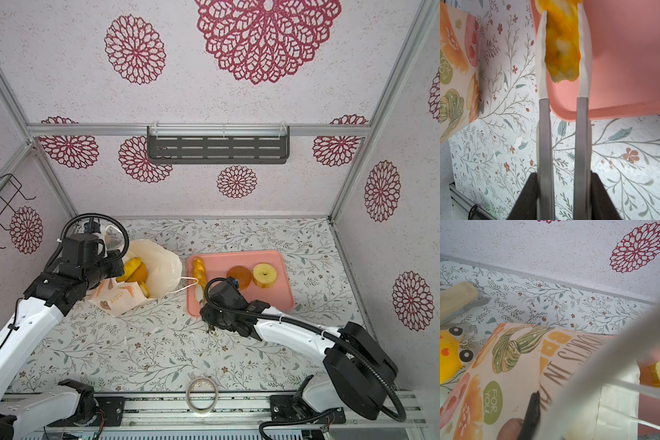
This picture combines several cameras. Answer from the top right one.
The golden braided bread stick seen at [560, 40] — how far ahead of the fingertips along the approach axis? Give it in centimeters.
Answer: 7.3 cm
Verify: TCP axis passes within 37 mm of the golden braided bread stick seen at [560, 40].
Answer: No
